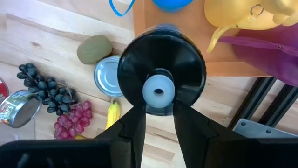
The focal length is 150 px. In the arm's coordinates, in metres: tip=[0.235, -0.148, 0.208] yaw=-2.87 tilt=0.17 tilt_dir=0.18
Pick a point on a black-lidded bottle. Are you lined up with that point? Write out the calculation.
Black-lidded bottle: at (161, 76)
Where the gripper would land: (171, 56)
Offset right in the image ≈ -0.001 m
Offset up in the image ≈ 0.026 m (measured in the arm's xy plane; from this camera angle, the point appears below the landing spot)
Image right, in the arm's axes = (cos(yaw), sin(yaw)) = (cos(-2.87), sin(-2.87)) = (-0.963, -0.268)
Image up, in the arm's axes = (-sin(yaw), cos(yaw)) = (0.268, -0.963)
Move = offset right × image right + offset up × image up = -0.001 × (-0.963, -0.268) + 0.026 × (0.268, -0.963) = (0.008, -0.025) m
New position = tip + move = (0.235, -0.148) + (0.008, -0.025) = (0.243, -0.173) m
Length of the move = √(0.008² + (-0.025)²) = 0.026 m
Lined up (within 0.02 m)? 0.026 ≥ 0.02, so no
